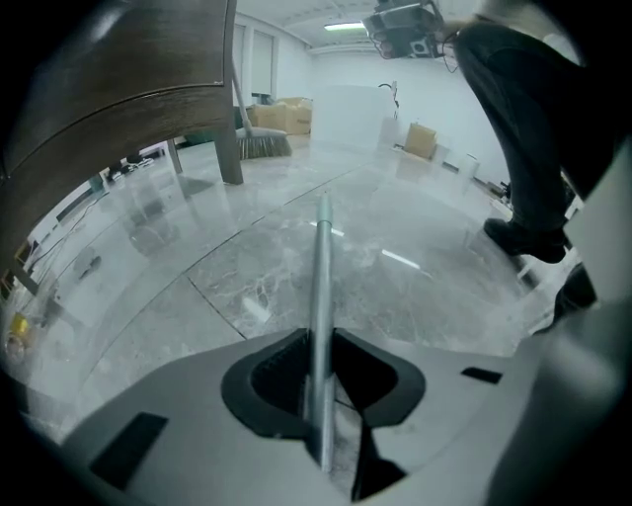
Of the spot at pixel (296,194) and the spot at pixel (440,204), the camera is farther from the spot at pixel (440,204).
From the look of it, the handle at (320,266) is 5 inches from the camera.
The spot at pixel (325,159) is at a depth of 23 inches.
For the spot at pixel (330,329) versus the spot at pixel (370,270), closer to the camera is the spot at pixel (330,329).
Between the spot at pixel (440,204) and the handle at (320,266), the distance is 19 inches.
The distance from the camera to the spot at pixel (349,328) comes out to 5 inches.
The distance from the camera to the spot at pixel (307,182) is 14 inches.
